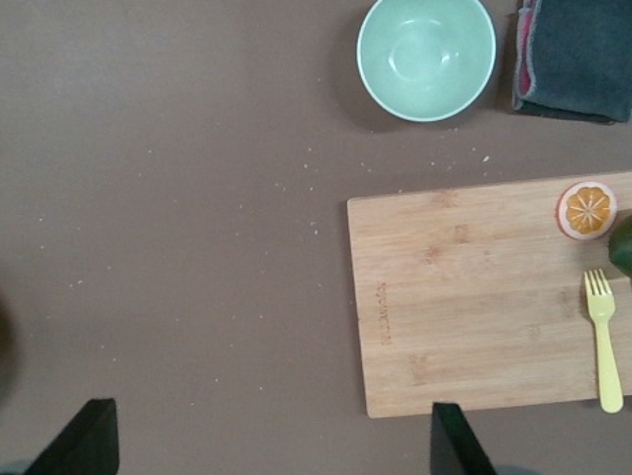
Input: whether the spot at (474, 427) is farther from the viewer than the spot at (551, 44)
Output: Yep
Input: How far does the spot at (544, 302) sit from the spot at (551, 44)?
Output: 25 cm
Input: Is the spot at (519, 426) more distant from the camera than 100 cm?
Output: Nope
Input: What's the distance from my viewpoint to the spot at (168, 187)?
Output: 54 cm
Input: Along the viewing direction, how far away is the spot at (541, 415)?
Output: 58 cm
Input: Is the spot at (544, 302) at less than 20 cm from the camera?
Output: Nope
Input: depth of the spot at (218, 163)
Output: 54 cm
